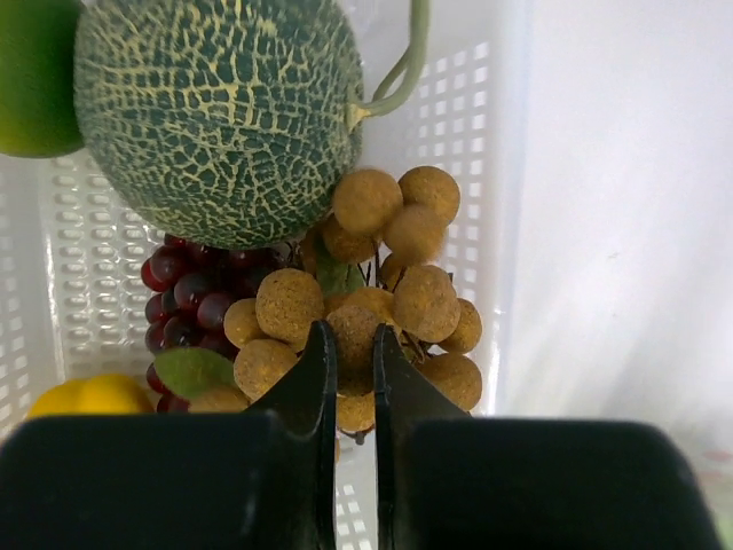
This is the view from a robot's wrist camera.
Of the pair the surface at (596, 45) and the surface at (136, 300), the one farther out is the surface at (596, 45).
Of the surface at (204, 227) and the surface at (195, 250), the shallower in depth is the surface at (204, 227).
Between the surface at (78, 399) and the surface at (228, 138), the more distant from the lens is the surface at (78, 399).
